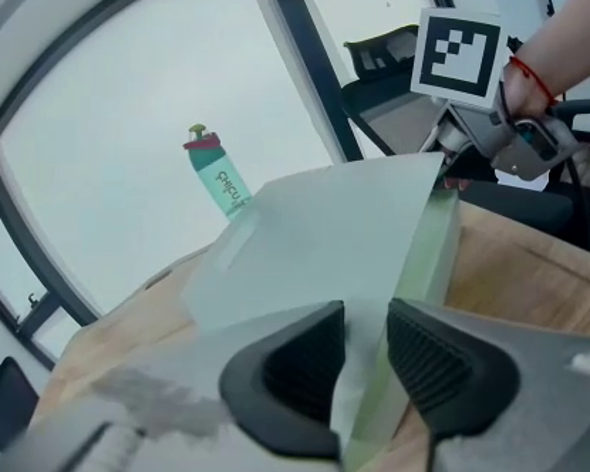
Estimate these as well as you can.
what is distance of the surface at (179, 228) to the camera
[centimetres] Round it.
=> 96
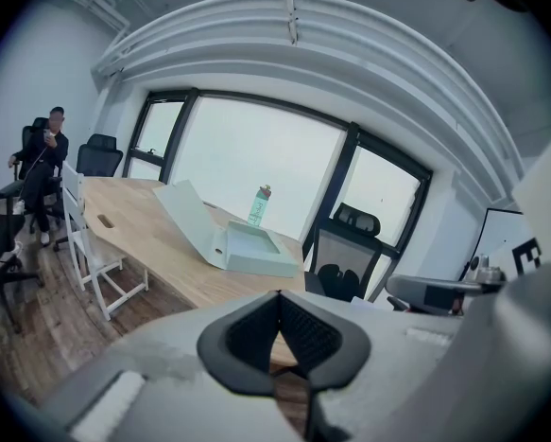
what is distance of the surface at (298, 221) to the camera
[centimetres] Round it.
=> 125
